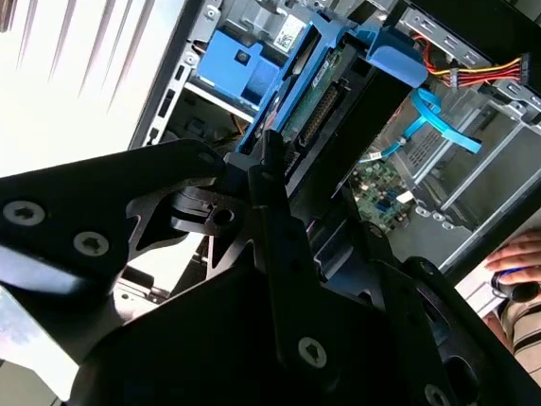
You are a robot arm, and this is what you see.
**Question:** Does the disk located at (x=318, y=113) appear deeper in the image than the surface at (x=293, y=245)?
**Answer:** yes

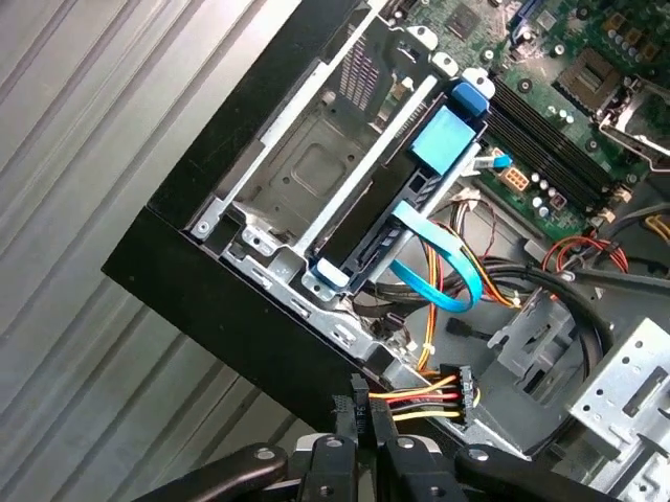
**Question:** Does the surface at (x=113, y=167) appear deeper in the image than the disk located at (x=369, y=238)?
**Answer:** yes

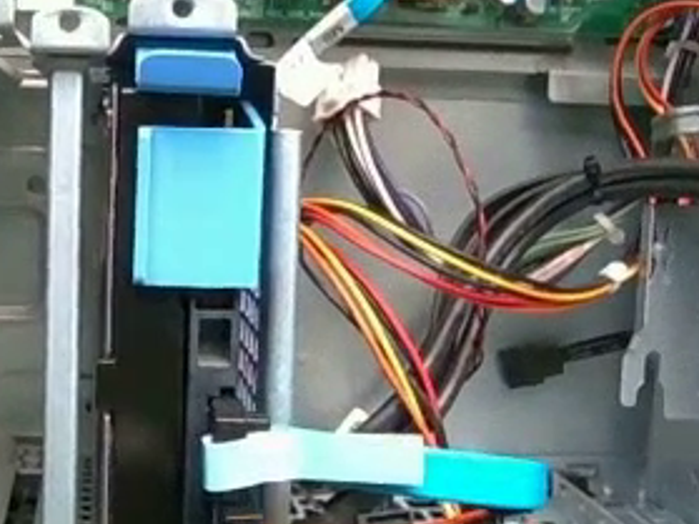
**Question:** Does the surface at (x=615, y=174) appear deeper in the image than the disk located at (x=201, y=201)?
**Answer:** yes

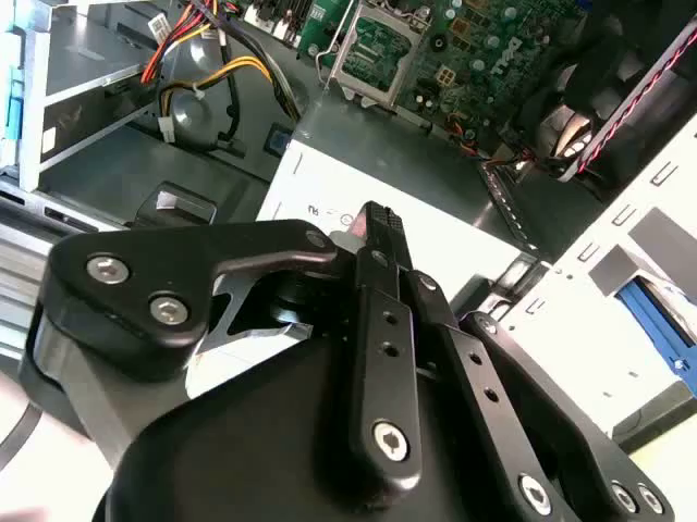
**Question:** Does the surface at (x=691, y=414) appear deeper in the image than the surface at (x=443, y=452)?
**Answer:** yes

